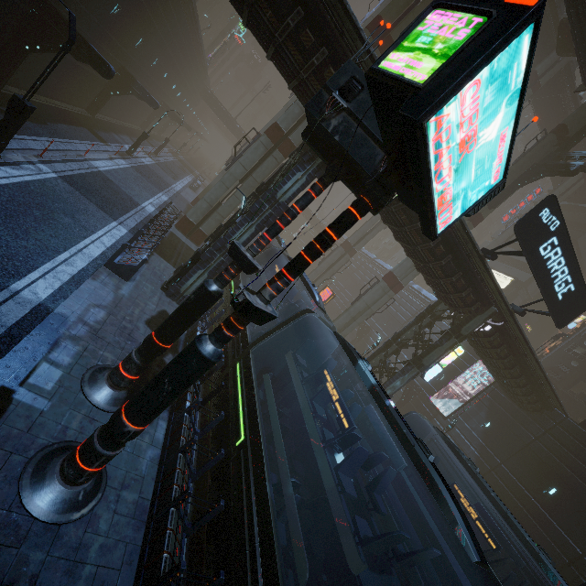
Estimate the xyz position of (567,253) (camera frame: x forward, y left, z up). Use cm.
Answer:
(1341, -1255, 182)

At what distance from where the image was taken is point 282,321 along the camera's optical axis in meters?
10.9

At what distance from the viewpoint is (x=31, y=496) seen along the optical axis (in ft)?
15.9

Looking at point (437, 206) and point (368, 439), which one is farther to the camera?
point (368, 439)

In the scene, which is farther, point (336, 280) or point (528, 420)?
point (336, 280)

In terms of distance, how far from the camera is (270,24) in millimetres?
10078

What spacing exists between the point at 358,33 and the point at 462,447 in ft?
98.1

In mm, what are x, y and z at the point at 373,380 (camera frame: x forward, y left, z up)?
(7660, -2095, -2286)

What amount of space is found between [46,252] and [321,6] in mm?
11893

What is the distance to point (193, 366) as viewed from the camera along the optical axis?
469 cm

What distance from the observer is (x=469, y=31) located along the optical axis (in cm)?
298

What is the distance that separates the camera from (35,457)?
529cm

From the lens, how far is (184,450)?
688cm

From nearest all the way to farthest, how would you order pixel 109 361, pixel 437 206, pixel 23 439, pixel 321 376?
pixel 437 206 < pixel 23 439 < pixel 321 376 < pixel 109 361

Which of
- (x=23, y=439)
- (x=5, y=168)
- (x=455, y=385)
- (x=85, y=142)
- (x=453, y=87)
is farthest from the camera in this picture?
(x=455, y=385)

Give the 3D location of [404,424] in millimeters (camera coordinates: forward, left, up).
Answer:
(6422, -2438, -2880)

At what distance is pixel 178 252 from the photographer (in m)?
18.2

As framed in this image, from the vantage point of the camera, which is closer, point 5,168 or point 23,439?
point 23,439

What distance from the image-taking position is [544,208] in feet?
39.7

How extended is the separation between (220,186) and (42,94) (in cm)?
1276

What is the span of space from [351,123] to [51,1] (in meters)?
18.8

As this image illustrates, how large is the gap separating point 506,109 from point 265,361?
943cm

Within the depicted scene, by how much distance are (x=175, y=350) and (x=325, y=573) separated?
7.90 meters
